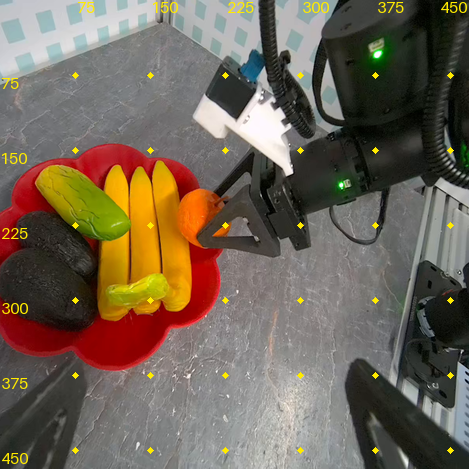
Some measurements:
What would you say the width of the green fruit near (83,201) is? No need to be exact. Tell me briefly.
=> Just about 46 mm.
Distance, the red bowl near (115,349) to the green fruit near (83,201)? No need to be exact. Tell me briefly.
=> Looks like 143 mm.
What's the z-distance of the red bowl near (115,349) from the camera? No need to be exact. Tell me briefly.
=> Roughly 248 mm.
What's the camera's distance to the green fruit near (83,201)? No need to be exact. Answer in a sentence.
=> It's roughly 272 mm from the lens.
